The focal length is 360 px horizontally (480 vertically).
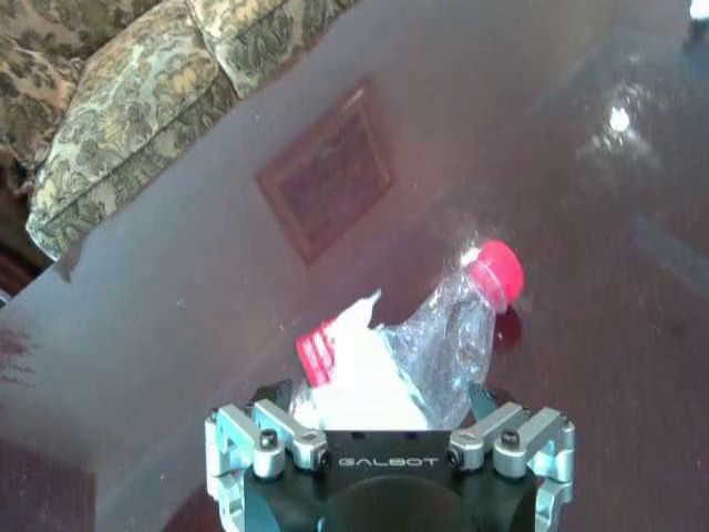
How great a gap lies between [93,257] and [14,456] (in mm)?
203

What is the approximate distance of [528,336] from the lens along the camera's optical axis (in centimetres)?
22.0

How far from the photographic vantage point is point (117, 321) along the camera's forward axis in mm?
389

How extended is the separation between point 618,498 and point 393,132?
0.286 m

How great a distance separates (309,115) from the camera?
445 millimetres

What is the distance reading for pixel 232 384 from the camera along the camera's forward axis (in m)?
0.287

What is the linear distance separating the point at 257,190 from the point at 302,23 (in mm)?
575

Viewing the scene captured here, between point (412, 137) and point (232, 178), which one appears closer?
point (412, 137)

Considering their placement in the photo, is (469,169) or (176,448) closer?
(176,448)

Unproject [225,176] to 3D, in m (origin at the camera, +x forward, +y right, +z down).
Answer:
(0.456, -0.169, -0.091)

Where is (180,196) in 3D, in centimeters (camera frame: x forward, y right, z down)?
(47.6, -23.7, -7.6)

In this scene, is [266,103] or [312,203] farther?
[266,103]

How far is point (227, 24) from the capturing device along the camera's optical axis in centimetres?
83.3

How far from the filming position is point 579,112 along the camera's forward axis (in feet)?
0.945

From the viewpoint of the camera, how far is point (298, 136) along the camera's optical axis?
433mm

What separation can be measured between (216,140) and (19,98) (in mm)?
718

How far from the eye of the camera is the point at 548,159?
0.908 ft

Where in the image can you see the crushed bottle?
(460, 321)
